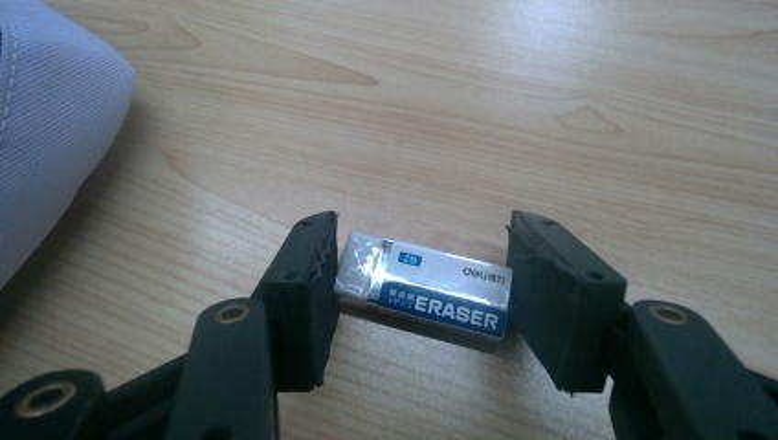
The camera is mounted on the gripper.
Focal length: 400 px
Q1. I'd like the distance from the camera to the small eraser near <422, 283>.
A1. Maybe 8.5 cm.

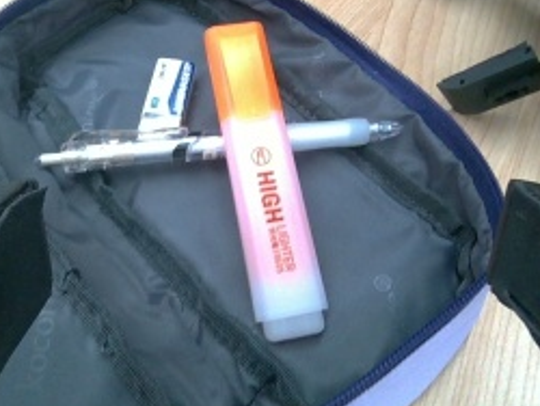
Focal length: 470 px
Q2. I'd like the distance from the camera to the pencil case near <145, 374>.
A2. Maybe 14.0 cm.

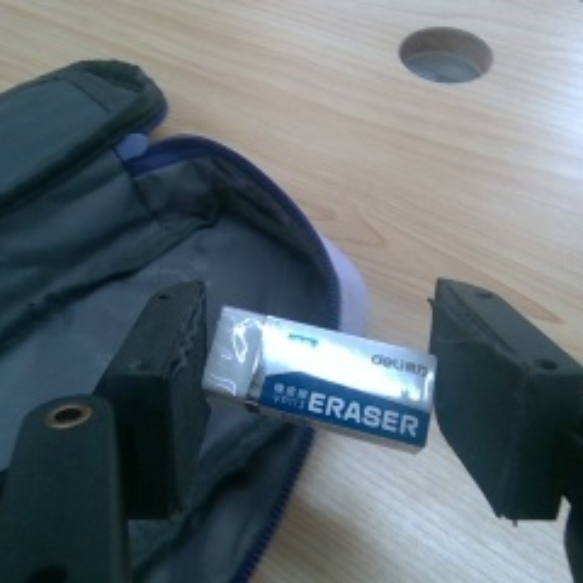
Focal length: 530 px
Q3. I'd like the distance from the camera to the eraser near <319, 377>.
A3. Maybe 8.4 cm.

